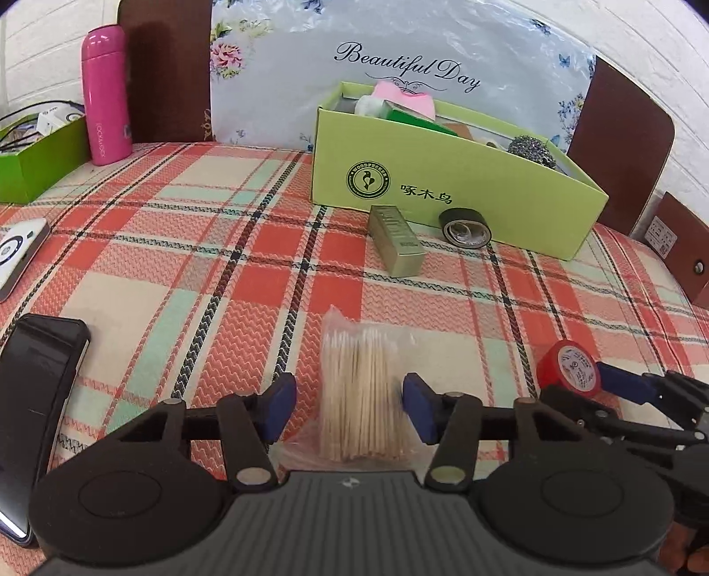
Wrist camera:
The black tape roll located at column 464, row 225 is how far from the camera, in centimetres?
Roughly 26.3 cm from the viewpoint.
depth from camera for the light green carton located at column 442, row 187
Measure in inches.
10.2 in or so.
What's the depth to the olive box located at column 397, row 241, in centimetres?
I'd estimate 22.7 cm.
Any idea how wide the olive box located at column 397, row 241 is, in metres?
Around 0.031 m, I'd say.
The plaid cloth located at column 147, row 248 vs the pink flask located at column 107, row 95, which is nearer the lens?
The plaid cloth, I think.
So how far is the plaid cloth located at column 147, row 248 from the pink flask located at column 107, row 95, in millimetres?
274 mm
